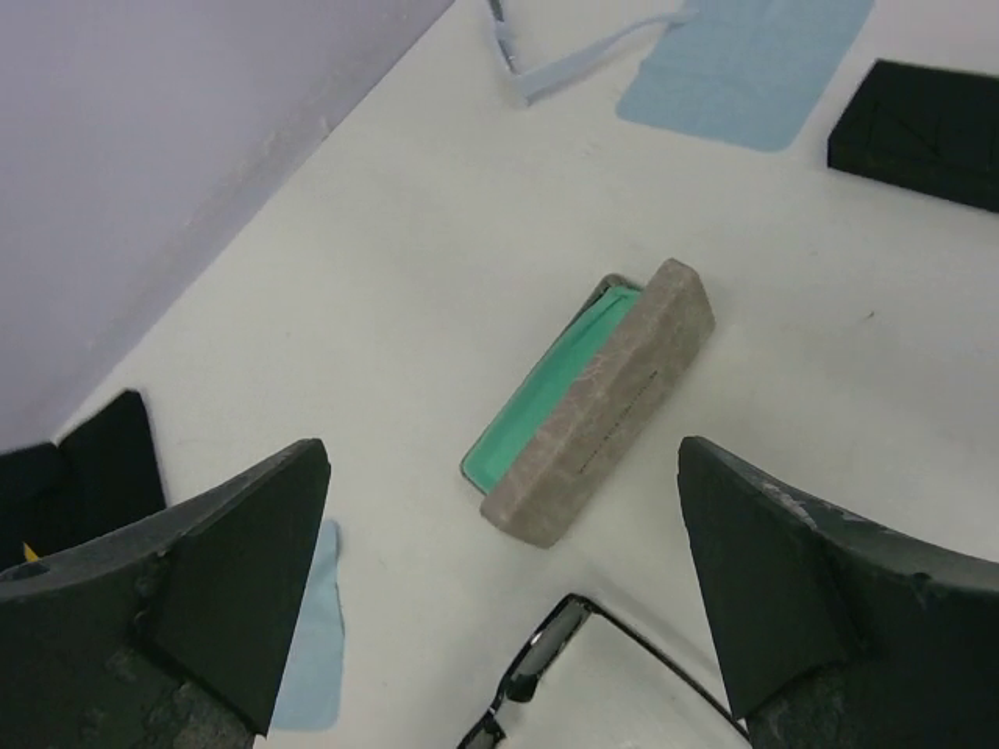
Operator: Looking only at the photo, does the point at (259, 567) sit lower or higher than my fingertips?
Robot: lower
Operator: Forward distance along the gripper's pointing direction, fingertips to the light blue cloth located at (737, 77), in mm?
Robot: 352 millimeters
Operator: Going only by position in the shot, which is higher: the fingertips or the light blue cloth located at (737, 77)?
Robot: the light blue cloth located at (737, 77)
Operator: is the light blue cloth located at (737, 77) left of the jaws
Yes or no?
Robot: no
